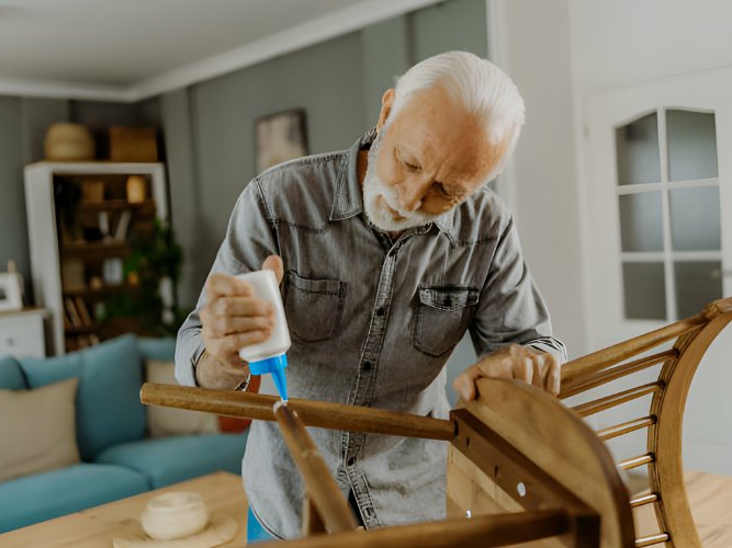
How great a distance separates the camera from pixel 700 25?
12.6 ft

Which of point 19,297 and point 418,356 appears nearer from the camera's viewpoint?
point 418,356

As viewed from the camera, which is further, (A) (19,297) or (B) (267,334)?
(A) (19,297)

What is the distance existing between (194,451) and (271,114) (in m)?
3.12

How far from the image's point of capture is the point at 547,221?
4.33 m

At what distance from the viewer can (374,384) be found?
1335 millimetres

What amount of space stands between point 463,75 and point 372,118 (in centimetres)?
427

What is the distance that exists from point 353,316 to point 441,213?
26 cm

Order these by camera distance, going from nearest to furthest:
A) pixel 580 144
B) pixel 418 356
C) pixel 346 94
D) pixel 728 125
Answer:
pixel 418 356 → pixel 728 125 → pixel 580 144 → pixel 346 94

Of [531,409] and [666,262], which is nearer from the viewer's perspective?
[531,409]

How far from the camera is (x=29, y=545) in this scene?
8.89ft

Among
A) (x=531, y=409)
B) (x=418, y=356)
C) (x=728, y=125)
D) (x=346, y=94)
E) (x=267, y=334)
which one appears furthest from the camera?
(x=346, y=94)

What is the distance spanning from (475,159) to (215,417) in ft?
10.7

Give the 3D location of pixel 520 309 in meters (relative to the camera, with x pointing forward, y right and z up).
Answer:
(1.31, 0.26, -0.06)

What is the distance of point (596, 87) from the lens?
432 centimetres

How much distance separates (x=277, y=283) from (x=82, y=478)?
3.13 metres

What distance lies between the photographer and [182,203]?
724cm

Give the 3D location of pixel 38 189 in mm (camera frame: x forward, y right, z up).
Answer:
(6796, -2798, 728)

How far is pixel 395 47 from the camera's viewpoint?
195 inches

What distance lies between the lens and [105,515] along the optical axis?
3.00 meters

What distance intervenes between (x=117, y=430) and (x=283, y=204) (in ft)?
10.4

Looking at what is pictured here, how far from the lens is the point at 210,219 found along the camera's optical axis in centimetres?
689

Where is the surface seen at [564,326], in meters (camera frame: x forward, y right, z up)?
(4.35, 1.12, -0.29)
